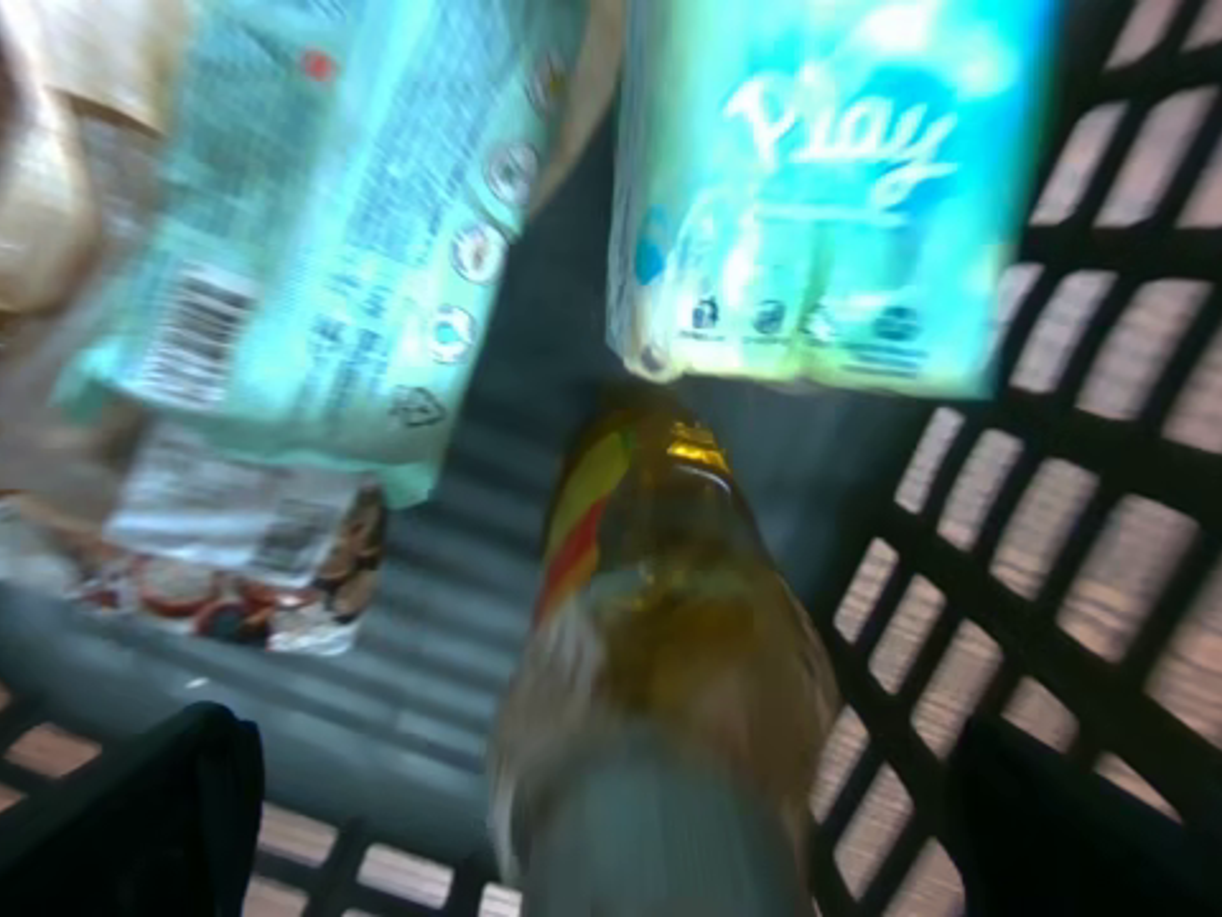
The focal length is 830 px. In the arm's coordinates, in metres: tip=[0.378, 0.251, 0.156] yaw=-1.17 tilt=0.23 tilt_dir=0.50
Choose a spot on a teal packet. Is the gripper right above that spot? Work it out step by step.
Teal packet: at (294, 309)
Where the gripper would land: (585, 752)
Gap right in the image ≈ -0.062 m
Gap up in the image ≈ 0.045 m
Image right, in the arm's axes = (cos(yaw), sin(yaw)) = (cos(-1.17), sin(-1.17)) = (0.390, -0.921)
Image up, in the arm's axes = (-sin(yaw), cos(yaw)) = (0.921, 0.390)
Move = gap right × image right + gap up × image up = -0.062 × (0.390, -0.921) + 0.045 × (0.921, 0.390) = (0.017, 0.075) m
New position = tip + move = (0.378, 0.251) + (0.017, 0.075) = (0.395, 0.326) m
Length of the move = √(0.017² + 0.075²) = 0.077 m
Lined up (within 0.02 m)? 0.077 ≥ 0.02, so no
